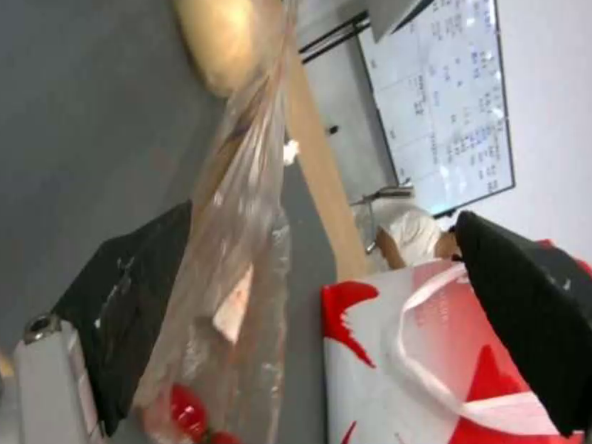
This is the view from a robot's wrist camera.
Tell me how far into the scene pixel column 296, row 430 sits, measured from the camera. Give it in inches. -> 13.0in.
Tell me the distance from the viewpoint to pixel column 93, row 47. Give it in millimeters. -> 197mm.
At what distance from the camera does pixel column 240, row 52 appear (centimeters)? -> 29.9cm.
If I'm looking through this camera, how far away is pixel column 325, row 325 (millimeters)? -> 459mm.
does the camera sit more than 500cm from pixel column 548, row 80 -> No.
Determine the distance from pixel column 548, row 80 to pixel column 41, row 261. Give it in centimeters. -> 322.9cm.
